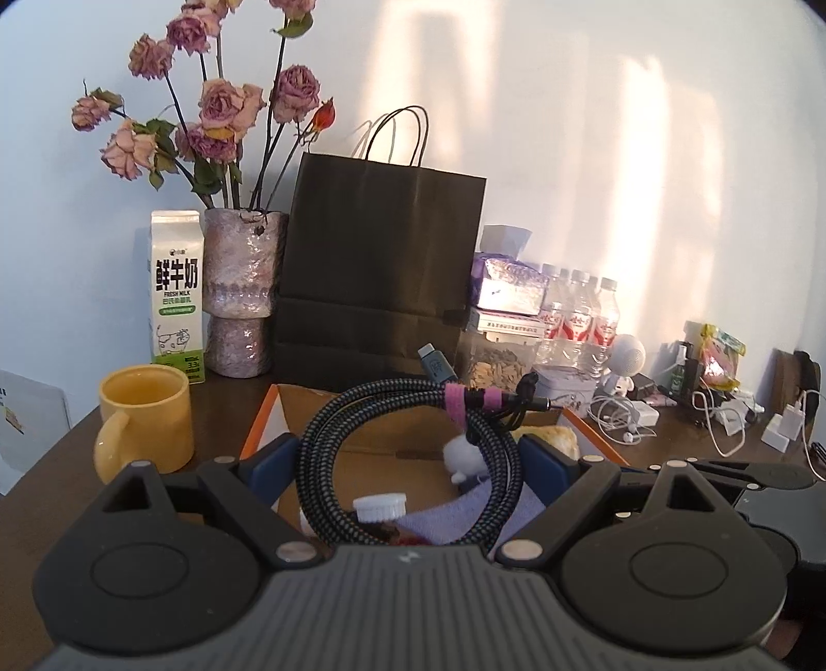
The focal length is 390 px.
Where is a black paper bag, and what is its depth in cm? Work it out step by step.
Pixel: (382, 269)
Edges: (281, 266), (469, 292)
Apparent size = √((469 - 281)² + (292 - 266)²) = 190 px
Real size ≈ 25.6 cm
Distance = focal length · real size / apparent size = 390 · 25.6 / 190 = 52.5 cm
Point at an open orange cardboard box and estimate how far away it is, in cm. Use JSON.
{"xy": [266, 413], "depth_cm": 31.6}
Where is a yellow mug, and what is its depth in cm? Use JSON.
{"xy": [147, 413], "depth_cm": 26.7}
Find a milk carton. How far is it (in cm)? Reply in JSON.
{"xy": [176, 294], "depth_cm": 42.5}
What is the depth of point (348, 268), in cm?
50.0
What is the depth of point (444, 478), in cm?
38.1
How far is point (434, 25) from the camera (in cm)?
48.9
